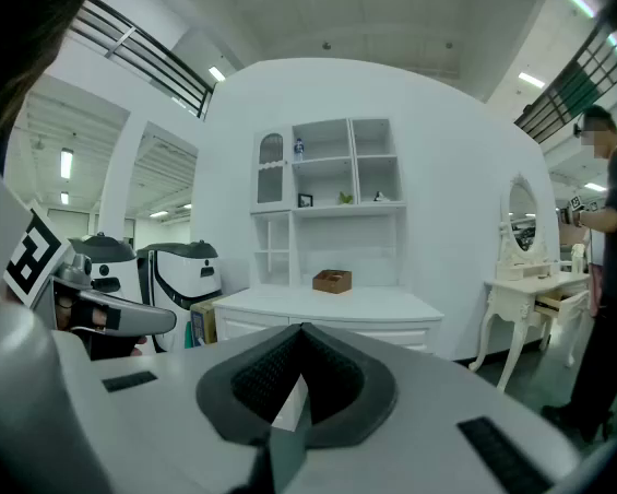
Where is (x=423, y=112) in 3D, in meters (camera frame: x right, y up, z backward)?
(0.992, 1.141, -1.000)

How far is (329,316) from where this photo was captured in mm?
594

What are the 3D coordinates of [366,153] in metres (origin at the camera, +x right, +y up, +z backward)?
(0.448, 0.712, -1.125)

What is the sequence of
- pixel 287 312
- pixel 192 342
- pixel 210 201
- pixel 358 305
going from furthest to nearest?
pixel 210 201, pixel 192 342, pixel 358 305, pixel 287 312

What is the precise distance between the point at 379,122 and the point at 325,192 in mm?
635

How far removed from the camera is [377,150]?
3.618 ft

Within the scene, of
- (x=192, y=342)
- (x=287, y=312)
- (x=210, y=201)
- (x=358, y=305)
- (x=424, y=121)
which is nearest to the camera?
(x=287, y=312)

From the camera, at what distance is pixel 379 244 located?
112.7 cm

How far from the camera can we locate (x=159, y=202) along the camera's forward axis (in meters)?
3.399

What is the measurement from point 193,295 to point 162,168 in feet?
8.163

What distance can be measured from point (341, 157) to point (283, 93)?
1.221 metres

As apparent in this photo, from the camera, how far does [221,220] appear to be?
4.887 ft

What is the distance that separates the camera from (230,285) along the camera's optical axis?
1436 millimetres

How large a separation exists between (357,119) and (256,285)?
131.6 cm

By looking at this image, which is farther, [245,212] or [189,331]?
[245,212]

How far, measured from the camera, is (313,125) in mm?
990

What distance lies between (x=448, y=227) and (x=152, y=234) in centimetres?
659.6

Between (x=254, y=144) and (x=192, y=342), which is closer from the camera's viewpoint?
(x=192, y=342)

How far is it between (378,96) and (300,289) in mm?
1744

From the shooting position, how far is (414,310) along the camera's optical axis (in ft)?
1.934

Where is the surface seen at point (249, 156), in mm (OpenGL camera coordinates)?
(-564, 869, -1407)

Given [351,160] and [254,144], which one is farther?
[254,144]

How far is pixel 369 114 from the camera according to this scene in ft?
3.660
